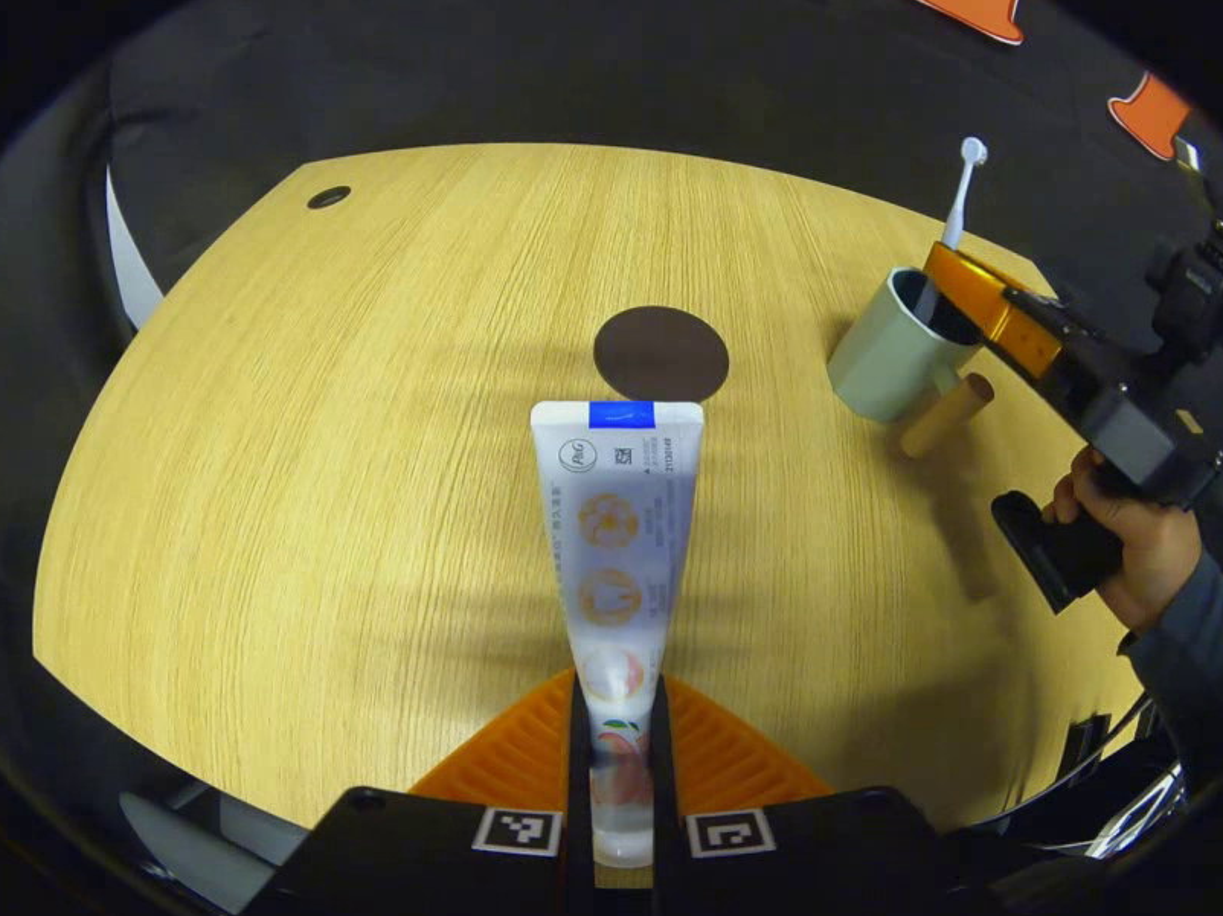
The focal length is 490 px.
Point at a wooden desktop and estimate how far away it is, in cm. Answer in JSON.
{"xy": [328, 493], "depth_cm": 26.5}
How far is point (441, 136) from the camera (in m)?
0.44
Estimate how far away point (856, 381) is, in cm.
30.1
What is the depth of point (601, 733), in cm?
12.0
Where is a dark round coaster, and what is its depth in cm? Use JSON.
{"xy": [661, 352], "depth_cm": 32.7}
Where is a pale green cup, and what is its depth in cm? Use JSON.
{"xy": [895, 351], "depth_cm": 25.9}
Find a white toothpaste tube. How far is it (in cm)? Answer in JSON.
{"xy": [618, 523], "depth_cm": 10.3}
